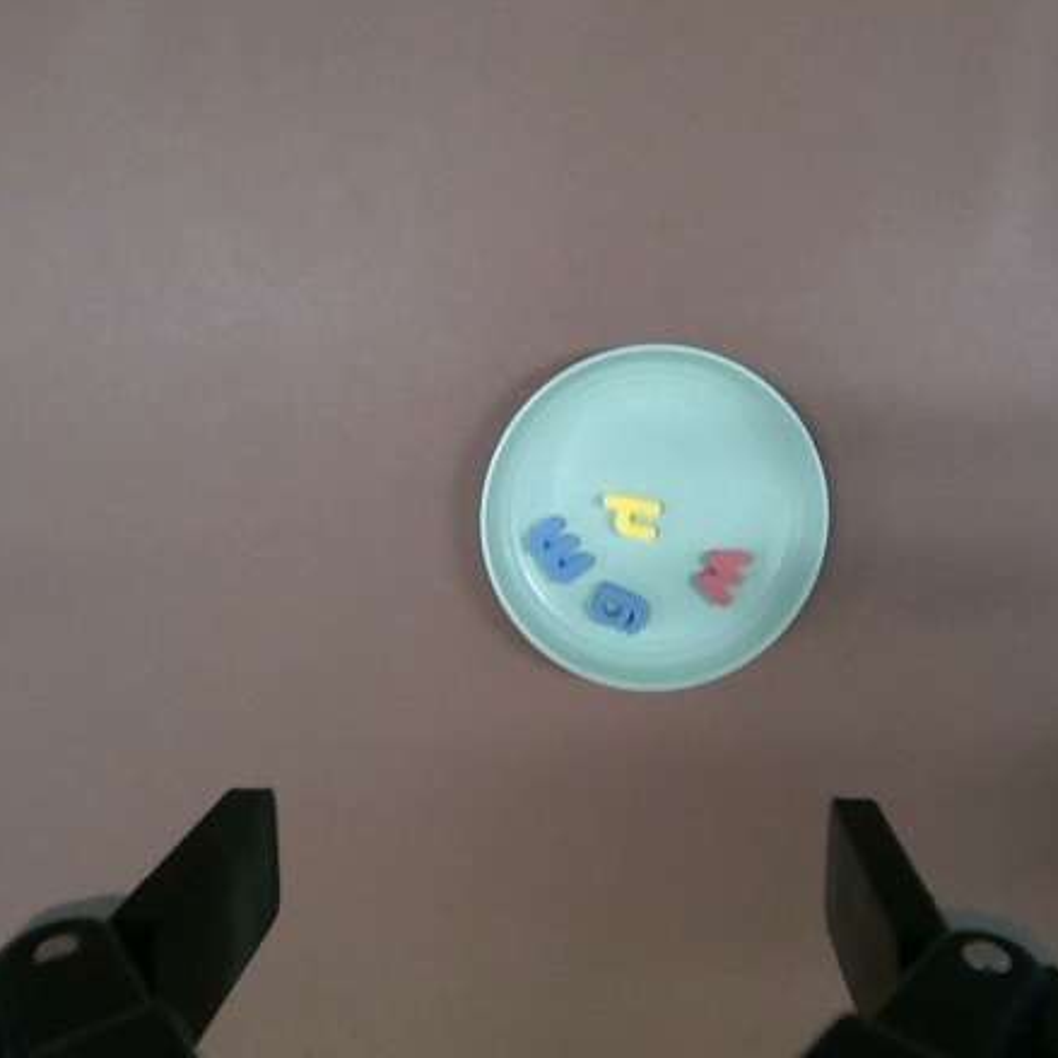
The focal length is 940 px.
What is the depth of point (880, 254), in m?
0.55
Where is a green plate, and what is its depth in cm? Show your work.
Location: (680, 430)
Edges: (600, 682), (709, 352)
Size in the image = sqrt((709 - 600)^2 + (682 - 352)^2) = 348 px
Actual size: about 20.0 cm
Depth = focal length * actual size / size in the image = 940 * 20.0 / 348 = 54.0 cm
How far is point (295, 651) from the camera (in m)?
0.55
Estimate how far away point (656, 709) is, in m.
0.57
